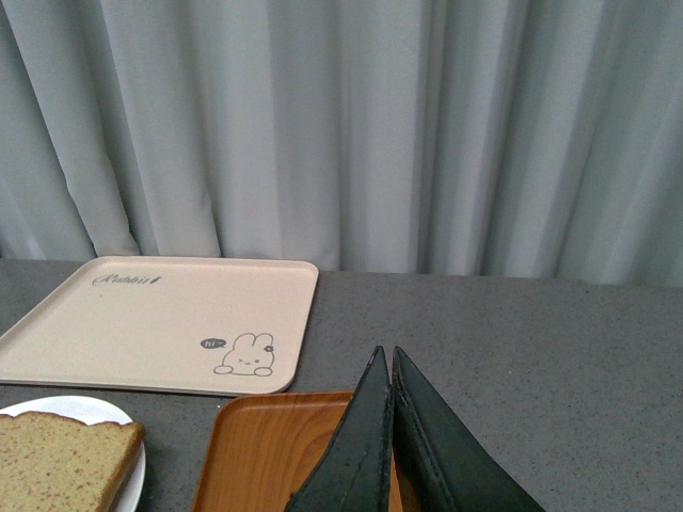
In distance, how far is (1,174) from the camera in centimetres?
62.4

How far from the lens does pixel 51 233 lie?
678 mm

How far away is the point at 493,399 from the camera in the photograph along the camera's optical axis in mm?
447

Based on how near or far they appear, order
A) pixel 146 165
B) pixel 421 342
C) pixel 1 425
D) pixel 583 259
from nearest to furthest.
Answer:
pixel 1 425
pixel 421 342
pixel 146 165
pixel 583 259

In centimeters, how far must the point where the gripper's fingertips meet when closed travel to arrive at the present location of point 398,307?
49.9

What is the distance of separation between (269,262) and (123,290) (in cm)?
21.9

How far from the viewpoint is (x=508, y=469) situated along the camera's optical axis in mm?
379

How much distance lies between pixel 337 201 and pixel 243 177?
13.9cm

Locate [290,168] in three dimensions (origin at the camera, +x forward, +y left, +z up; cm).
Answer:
(58.5, 7.0, 12.8)

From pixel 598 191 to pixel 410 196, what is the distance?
27.3cm

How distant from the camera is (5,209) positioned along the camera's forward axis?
67.7cm

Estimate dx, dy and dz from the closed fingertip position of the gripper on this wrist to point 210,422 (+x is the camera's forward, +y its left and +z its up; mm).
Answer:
(328, 141, -142)

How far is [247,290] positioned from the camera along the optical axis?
2.053 feet

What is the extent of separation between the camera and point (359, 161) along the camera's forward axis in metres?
0.600

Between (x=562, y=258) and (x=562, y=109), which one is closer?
(x=562, y=109)

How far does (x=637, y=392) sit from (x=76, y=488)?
1.751ft

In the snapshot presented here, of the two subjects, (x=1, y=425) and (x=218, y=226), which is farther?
(x=218, y=226)

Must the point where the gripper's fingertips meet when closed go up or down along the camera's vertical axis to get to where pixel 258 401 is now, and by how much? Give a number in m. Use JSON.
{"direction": "down", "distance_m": 0.124}

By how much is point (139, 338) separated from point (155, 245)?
0.647 ft

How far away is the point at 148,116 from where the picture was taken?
0.545 m

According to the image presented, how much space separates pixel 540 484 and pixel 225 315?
0.410 meters

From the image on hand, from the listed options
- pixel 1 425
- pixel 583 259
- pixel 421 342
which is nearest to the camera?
pixel 1 425

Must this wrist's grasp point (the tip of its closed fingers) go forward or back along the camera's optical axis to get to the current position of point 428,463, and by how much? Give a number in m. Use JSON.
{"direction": "back", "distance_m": 0.034}

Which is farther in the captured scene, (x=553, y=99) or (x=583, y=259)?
(x=583, y=259)

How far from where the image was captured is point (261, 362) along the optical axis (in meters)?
0.498

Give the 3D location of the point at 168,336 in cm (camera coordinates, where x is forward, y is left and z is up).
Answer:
(54.2, 22.3, -9.7)

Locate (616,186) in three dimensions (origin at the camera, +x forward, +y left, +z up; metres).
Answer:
(0.587, -0.382, 0.104)
